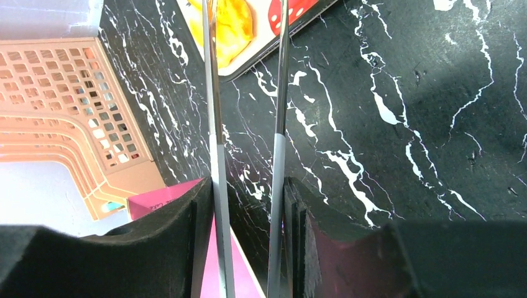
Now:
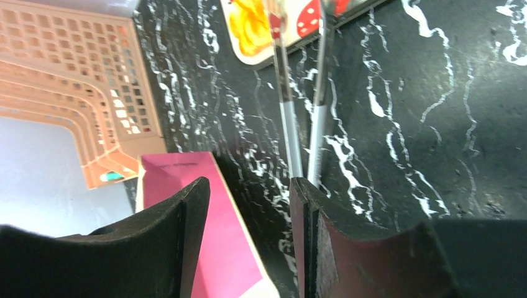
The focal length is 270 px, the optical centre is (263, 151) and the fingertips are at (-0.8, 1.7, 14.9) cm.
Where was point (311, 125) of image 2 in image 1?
[307, 140]
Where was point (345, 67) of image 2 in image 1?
[337, 65]
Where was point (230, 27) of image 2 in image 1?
[193, 33]
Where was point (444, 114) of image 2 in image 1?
[483, 115]
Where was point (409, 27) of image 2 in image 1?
[418, 1]
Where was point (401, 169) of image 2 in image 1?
[430, 188]
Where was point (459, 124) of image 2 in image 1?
[508, 127]
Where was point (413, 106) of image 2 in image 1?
[436, 108]
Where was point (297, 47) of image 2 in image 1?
[274, 47]
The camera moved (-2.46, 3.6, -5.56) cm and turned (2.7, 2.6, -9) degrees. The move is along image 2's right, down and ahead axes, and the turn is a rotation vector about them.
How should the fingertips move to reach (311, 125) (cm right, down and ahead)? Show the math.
Same point in image 1: (307, 140)
Lens distortion: small
Without the rotation = (307, 140) rotated by (-2.7, -2.6, 9) degrees = (295, 159)
Disparity in y = 159 − 125 = 34 px
Pixels from centre = 159 − 151 = 8 px
Depth = (focal length × move down − pixels from centre × move ahead) ÷ disparity = (270 × 3.6 − 8 × (-5.56)) ÷ 34 = (972 − (-44.48)) ÷ 34 = 1016.48 ÷ 34 = 29.9 cm
Right of the camera = (x − centre x) × depth ÷ focal length = (311 − 263) × 29.9 ÷ 270 = 5.3 cm
Down from the camera = (y − centre y) × depth ÷ focal length = (125 − 151) × 29.9 ÷ 270 = -2.9 cm
Offset = (right, down, depth) − fingertips = (5.3, -2.9, 29.9) − (-0.8, 1.7, 14.9) = (6.1, -4.6, 15.0) cm
Is that point where the fingertips would close? no
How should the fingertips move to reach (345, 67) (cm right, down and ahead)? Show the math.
Same point in image 1: (337, 65)
Lens distortion: small
Without the rotation = (337, 65) rotated by (-2.7, -2.6, 9) degrees = (334, 91)
Disparity in y = 91 − 67 = 24 px
Pixels from centre = 91 − 151 = -60 px
Depth = (focal length × move down − pixels from centre × move ahead) ÷ disparity = (270 × 3.6 − (-60) × (-5.56)) ÷ 24 = (972 − 333.6) ÷ 24 = 638.4 ÷ 24 = 26.6 cm
Right of the camera = (x − centre x) × depth ÷ focal length = (345 − 263) × 26.6 ÷ 270 = 8.1 cm
Down from the camera = (y − centre y) × depth ÷ focal length = (67 − 151) × 26.6 ÷ 270 = -8.3 cm
Offset = (right, down, depth) − fingertips = (8.1, -8.3, 26.6) − (-0.8, 1.7, 14.9) = (8.9, -10.0, 11.7) cm
Is that point where the fingertips would close? no
